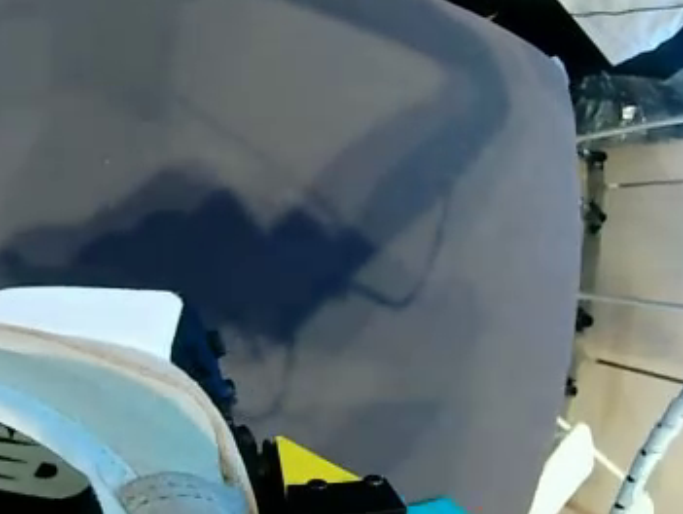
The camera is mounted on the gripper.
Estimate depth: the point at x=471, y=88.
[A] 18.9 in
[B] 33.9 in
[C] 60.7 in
A
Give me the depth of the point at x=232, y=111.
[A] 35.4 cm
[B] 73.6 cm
A
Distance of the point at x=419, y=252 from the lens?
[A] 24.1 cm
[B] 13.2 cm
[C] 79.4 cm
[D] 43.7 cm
D
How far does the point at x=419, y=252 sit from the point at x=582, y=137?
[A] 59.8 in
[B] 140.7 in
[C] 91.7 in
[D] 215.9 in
A
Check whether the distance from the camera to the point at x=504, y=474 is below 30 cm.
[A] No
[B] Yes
A
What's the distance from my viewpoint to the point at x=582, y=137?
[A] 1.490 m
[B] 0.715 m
A
